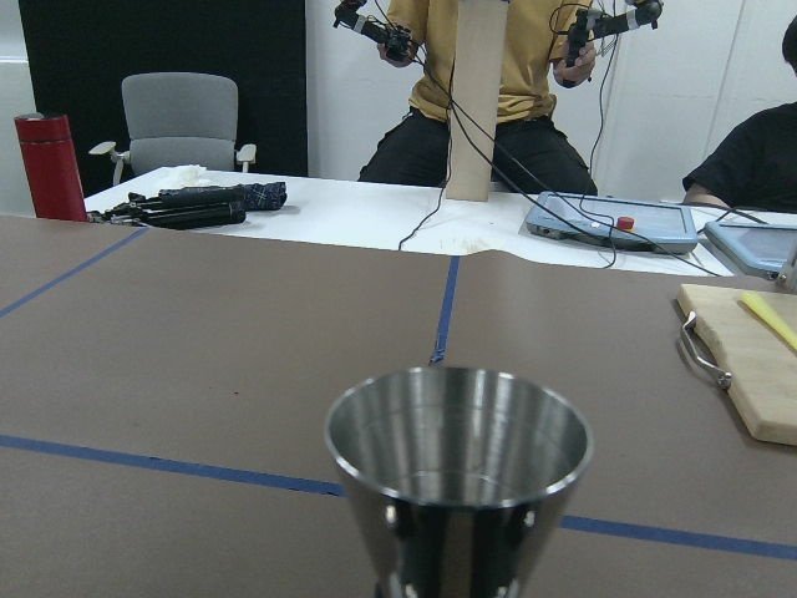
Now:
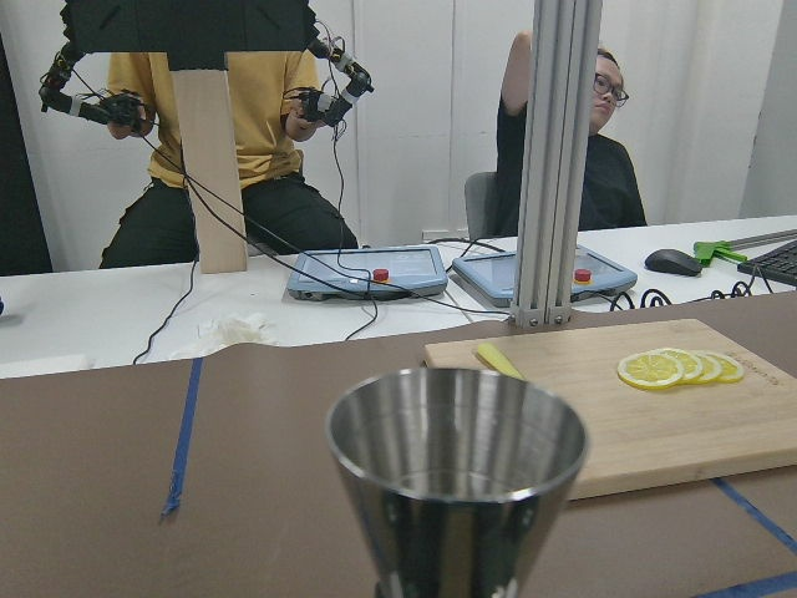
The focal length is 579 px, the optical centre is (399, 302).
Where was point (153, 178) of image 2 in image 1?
[412, 108]
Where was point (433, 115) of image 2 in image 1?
[703, 74]
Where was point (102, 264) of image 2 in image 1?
[360, 179]
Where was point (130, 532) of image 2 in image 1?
[404, 368]
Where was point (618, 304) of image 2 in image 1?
out of view
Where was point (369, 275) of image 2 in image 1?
[612, 222]
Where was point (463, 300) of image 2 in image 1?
[711, 264]
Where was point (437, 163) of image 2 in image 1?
[695, 128]
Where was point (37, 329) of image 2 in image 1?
[311, 220]
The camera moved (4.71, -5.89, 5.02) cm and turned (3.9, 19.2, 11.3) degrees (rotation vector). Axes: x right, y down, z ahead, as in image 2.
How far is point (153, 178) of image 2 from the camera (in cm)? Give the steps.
In image 1: (412, 108)
Lens distortion: small
Corrected for the turn = (412, 108) rotated by (-3.9, -19.2, -11.3) degrees = (178, 162)
Shift in x = 178 − 153 = 25 px
Pixels from centre = 178 − 399 = -221 px
Depth = (focal length × move right − pixels from centre × move ahead) ÷ shift = (579 × 4.71 − (-221) × 5.02) ÷ 25 = (2727.09 − (-1109.42)) ÷ 25 = 3836.51 ÷ 25 = 153.5 cm
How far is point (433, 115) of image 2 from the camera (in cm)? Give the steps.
In image 1: (703, 74)
Lens distortion: small
Corrected for the turn = (703, 74) rotated by (-3.9, -19.2, -11.3) degrees = (443, 107)
Shift in x = 443 − 433 = 10 px
Pixels from centre = 443 − 399 = 44 px
Depth = (focal length × move right − pixels from centre × move ahead) ÷ shift = (579 × 4.71 − 44 × 5.02) ÷ 10 = (2727.09 − 220.88) ÷ 10 = 2506.21 ÷ 10 = 250.6 cm
